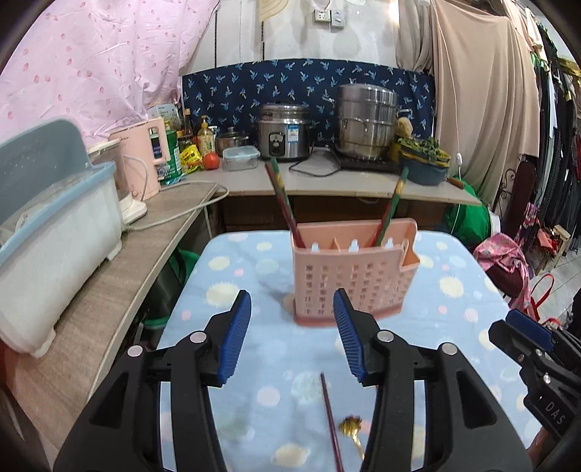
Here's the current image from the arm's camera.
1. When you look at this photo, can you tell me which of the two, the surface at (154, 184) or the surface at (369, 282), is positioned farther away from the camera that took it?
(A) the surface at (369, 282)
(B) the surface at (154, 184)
B
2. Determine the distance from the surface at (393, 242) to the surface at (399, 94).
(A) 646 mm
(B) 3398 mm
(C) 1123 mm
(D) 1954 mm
C
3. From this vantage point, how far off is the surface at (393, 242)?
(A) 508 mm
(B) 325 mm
B
